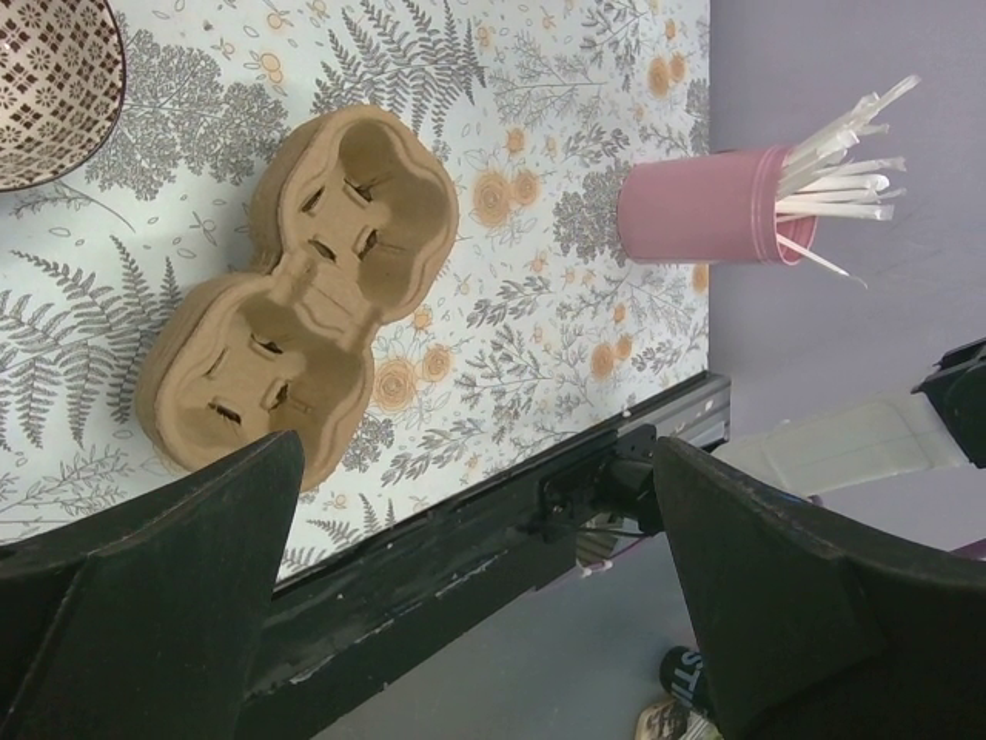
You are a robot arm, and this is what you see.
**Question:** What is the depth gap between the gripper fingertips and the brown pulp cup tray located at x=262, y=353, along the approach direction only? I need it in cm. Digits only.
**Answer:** 14.3

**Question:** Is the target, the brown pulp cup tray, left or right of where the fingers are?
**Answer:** left

